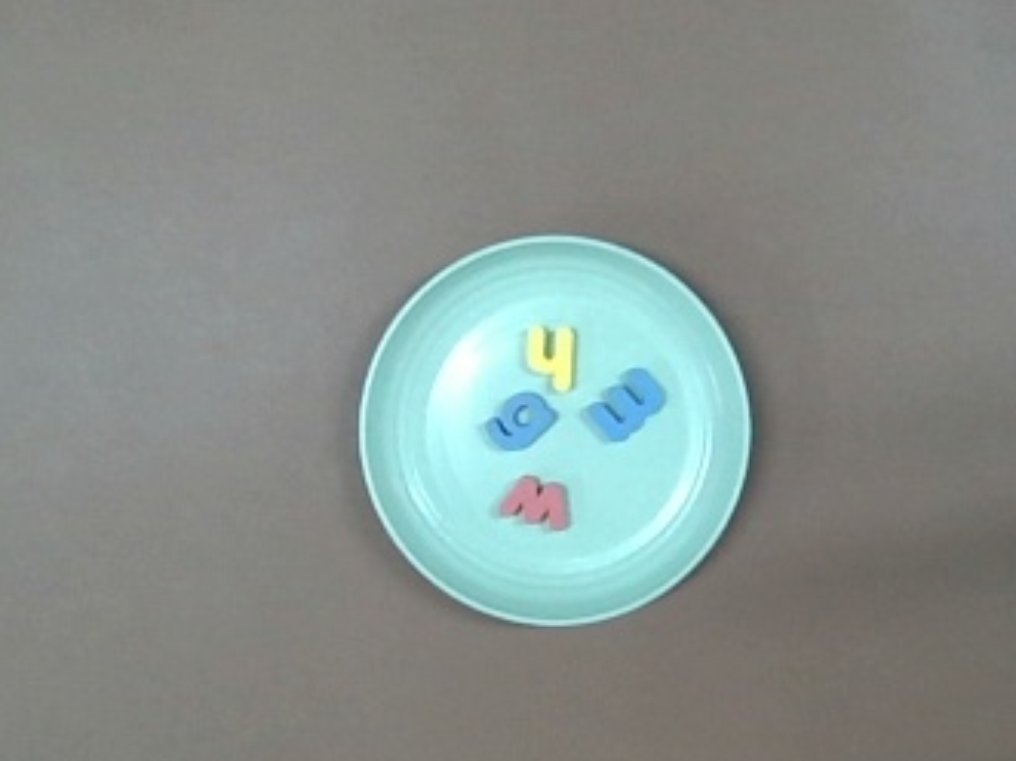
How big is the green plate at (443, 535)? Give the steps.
True span ≈ 20.1 cm
Edges: (357, 431), (750, 431)
Span in the image = 750 − 357 = 393 px
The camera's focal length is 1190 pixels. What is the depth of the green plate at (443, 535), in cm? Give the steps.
Distance from the camera = focal length × true span / span in the image = 1190 × 20.1 / 393 = 60.9 cm
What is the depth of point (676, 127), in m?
0.622
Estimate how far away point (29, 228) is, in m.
0.621
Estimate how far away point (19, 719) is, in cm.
64.4
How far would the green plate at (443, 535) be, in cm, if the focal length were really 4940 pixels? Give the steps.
Distance from the camera = focal length × true span / span in the image = 4940 × 20.1 / 393 = 252.7 cm
